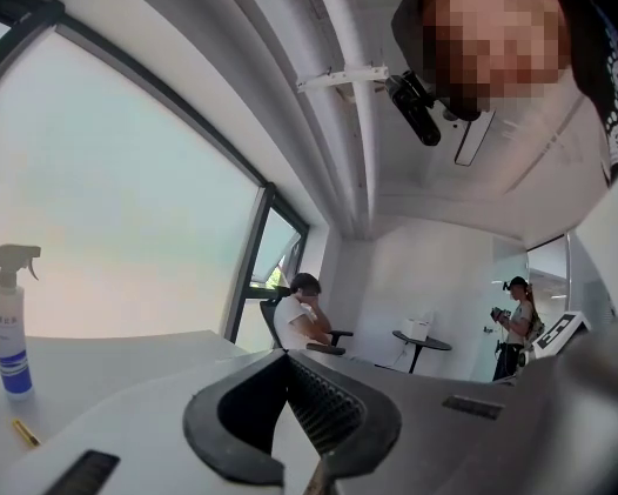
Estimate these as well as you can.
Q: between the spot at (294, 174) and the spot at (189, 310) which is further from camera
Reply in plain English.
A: The spot at (294, 174) lies farther out.
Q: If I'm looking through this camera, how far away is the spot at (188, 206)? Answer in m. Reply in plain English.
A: It's roughly 0.817 m from the lens.
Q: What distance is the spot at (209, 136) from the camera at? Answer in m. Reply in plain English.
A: Its depth is about 0.831 m.
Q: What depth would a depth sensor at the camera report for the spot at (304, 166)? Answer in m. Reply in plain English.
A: 1.295 m.
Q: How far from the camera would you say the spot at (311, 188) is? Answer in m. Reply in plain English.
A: The spot at (311, 188) sits about 1.466 m away.
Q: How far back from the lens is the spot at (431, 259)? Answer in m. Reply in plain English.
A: 2.409 m.
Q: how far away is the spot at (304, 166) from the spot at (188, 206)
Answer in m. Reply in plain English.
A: Around 0.868 m, point to point.
